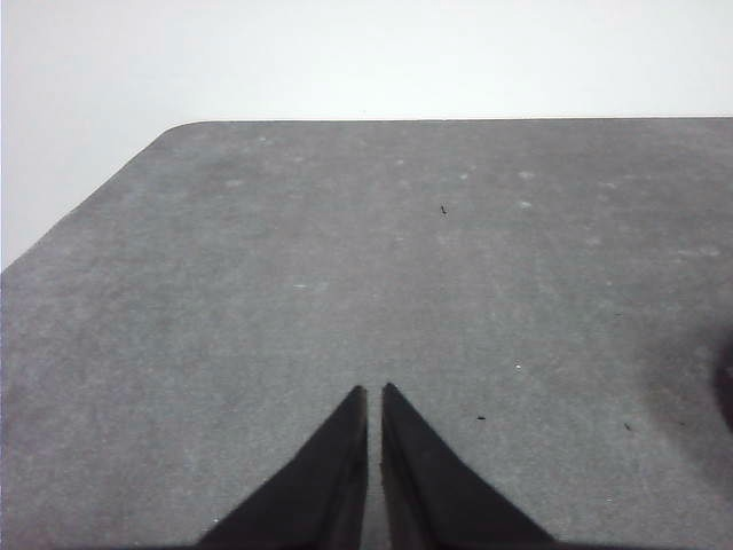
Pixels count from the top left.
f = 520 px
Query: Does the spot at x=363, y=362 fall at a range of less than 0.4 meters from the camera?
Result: yes
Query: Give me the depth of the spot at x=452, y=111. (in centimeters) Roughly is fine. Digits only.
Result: 70
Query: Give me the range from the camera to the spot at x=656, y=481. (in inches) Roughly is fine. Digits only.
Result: 9
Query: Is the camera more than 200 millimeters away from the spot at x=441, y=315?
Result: yes
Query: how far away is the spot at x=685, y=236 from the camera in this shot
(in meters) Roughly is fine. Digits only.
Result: 0.43
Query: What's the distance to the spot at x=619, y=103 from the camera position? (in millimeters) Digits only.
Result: 693
